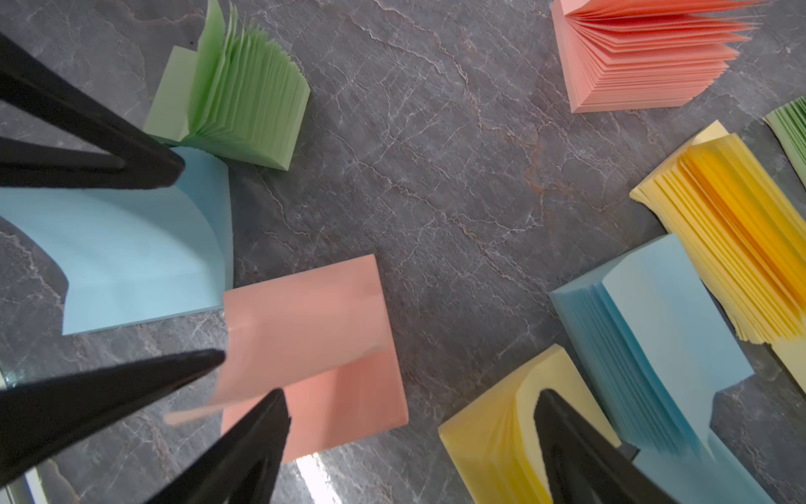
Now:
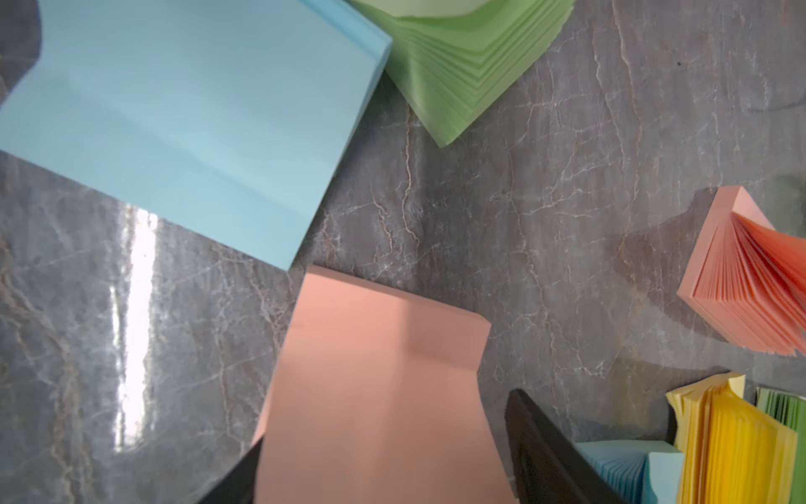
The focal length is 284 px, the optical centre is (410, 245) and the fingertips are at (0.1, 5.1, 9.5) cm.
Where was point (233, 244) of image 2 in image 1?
[190, 310]
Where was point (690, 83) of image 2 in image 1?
out of view
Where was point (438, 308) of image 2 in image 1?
[325, 269]
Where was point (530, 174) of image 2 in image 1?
[363, 135]
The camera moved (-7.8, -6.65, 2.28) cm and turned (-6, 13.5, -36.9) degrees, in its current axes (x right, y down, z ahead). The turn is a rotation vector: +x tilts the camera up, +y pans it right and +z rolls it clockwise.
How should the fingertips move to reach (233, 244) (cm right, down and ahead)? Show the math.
In image 1: (190, 310)
Lens distortion: small
With the camera's turn undone = (190, 310) rotated by (6, -13.5, 36.9) degrees = (74, 86)
Disparity in x = 74 - 233 = -159 px
Pixels from centre = 74 - 410 = -336 px
Depth = (focal length * move right - pixels from centre * move ahead) / disparity = (284 * (-7.8) - (-336) * 2.28) / (-159) = (-2215.2 - (-766.08)) / (-159) = -1449.12 / (-159) = 9.1 cm
Right of the camera = (x - centre x) * depth / focal length = (233 - 410) * 9.1 / 284 = -5.7 cm
Down from the camera = (y - centre y) * depth / focal length = (244 - 245) * 9.1 / 284 = 0.0 cm
From the fingertips = (right, down, depth) - fingertips = (-5.7, 0.0, 9.1) - (0.1, 5.1, 9.5) = (-5.8, -5.1, -0.4) cm
If I closed now, would that point be between the fingertips? no
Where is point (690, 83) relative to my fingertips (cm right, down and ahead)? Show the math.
In image 1: out of view, so can't triangulate
Estimated depth ≈ 18.6 cm
Right of the camera ≈ 18.4 cm
Down from the camera ≈ -9.9 cm
From the fingertips = (right, down, depth) - fingertips = (18.4, -9.9, 18.6) - (0.1, 5.1, 9.5) = (18.3, -15.0, 9.1) cm
If I closed now, would that point be between the fingertips? no
